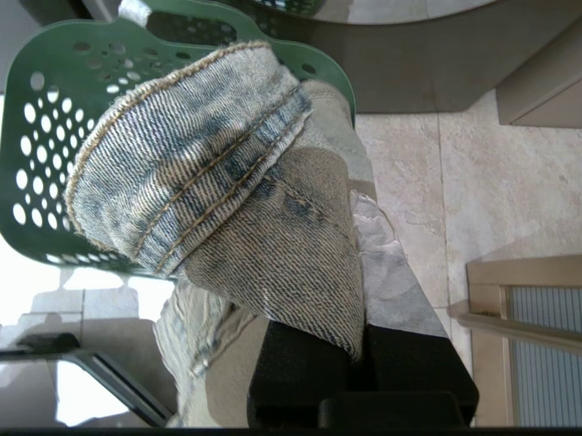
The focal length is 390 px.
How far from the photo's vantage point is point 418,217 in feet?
2.555

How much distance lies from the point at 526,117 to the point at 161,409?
832 millimetres

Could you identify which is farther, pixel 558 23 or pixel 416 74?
pixel 416 74

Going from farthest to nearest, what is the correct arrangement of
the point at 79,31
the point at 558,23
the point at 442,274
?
the point at 442,274 > the point at 558,23 > the point at 79,31

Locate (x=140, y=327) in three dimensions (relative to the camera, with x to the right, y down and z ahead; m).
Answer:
(-0.263, 0.191, 0.706)

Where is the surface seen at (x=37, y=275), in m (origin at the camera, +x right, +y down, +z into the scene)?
(-0.443, 0.101, 0.709)

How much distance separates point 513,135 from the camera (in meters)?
0.827

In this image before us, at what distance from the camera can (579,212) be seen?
0.827 metres

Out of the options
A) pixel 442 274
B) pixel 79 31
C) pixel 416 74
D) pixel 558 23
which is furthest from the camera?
pixel 442 274

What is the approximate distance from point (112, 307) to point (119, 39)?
0.452 meters

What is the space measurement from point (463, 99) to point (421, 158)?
135mm

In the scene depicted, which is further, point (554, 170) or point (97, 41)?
point (554, 170)

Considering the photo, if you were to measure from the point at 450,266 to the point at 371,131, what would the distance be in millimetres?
311

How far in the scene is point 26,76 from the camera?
0.458 meters

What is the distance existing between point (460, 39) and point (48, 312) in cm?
78.9

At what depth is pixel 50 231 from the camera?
47.1 centimetres

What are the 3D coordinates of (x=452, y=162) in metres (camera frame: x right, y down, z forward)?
(0.329, -0.114, 0.803)

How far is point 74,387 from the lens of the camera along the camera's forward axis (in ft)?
1.511

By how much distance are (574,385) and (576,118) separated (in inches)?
21.73

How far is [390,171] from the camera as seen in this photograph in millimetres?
789

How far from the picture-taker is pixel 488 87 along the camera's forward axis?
2.314 feet

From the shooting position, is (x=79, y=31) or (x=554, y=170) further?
(x=554, y=170)

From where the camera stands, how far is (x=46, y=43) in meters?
0.454
